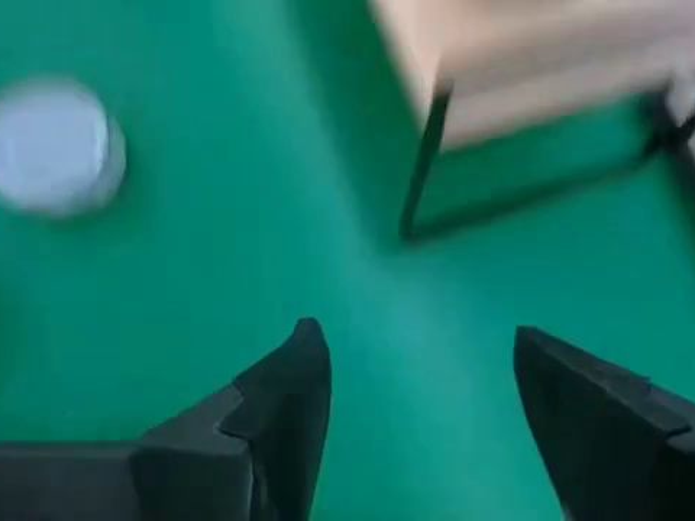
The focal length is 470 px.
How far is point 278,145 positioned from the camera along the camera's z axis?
1.141ft

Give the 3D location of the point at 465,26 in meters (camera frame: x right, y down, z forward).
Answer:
(0.050, -0.100, 0.196)

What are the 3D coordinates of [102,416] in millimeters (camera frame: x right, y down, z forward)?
(-153, 98, 304)

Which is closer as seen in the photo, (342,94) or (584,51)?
(584,51)

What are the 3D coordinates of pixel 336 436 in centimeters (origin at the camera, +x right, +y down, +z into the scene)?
(-0.6, 11.2, 29.9)

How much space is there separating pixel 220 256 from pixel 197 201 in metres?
0.044

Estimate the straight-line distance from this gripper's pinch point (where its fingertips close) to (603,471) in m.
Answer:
0.046

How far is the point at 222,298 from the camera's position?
32.1 centimetres

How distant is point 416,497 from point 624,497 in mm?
253

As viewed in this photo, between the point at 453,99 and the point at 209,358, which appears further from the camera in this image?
the point at 209,358

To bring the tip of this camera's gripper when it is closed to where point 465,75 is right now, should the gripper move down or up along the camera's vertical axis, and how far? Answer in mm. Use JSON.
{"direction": "up", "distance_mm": 84}

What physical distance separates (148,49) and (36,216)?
0.147 m

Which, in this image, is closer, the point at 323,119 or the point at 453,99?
the point at 453,99

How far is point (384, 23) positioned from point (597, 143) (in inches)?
7.55

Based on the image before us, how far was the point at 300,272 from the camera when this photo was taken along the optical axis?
32.5 centimetres

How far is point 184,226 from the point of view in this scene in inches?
13.14

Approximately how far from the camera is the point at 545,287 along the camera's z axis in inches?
12.66

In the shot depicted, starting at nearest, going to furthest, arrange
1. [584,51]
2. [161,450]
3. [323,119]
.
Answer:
[161,450], [584,51], [323,119]

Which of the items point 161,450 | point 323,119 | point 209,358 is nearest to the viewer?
point 161,450

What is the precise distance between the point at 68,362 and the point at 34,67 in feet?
0.727

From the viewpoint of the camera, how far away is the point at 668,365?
0.308m

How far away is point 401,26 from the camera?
20.0cm

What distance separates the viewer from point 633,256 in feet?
1.071

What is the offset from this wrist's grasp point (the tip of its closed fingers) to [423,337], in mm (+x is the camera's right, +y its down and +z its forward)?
(33, 33, 206)

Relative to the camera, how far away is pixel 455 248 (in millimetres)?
329

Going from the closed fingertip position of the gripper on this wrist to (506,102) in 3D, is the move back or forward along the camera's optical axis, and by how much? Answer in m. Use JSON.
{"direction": "forward", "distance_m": 0.075}

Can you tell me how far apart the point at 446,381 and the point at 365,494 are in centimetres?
8.7
